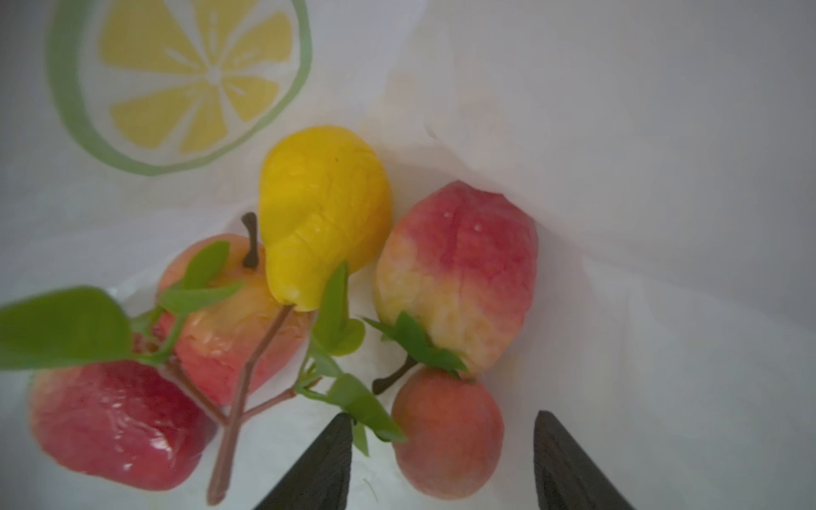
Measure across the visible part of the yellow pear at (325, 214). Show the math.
Physical size ≈ 5.4 cm
Opposite edges: (313, 126), (334, 271)
Apparent size = √((334 − 313)² + (271 − 126)²) = 147 px
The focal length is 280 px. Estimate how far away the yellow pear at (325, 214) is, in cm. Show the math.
Depth = focal length × physical size / apparent size = 280 × 5.4 / 147 = 10.3 cm
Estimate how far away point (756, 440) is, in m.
0.100
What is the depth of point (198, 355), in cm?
11.0
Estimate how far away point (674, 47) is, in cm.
13.0
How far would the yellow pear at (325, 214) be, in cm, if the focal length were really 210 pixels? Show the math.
Depth = focal length × physical size / apparent size = 210 × 5.4 / 147 = 7.7 cm
